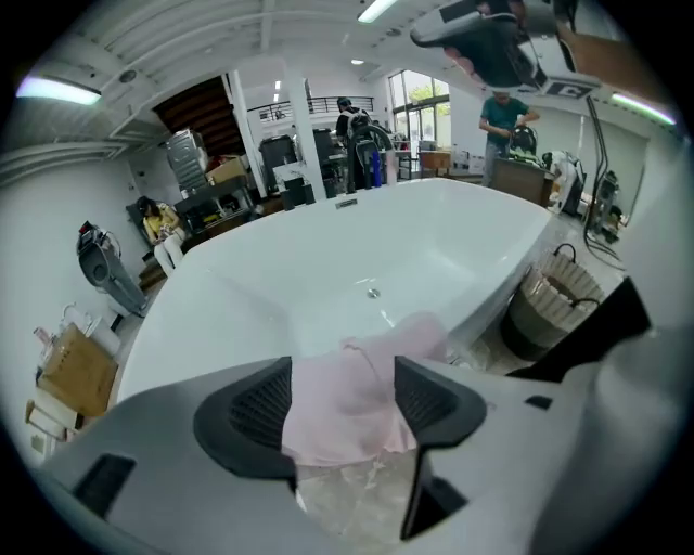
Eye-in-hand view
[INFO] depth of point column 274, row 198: 2.63 metres
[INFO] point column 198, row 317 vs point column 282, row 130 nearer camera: point column 198, row 317
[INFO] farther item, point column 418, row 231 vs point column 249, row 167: point column 249, row 167
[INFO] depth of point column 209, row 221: 2.15 metres
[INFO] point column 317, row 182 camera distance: 2.60 metres
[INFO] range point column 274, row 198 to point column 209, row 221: 1.17 metres
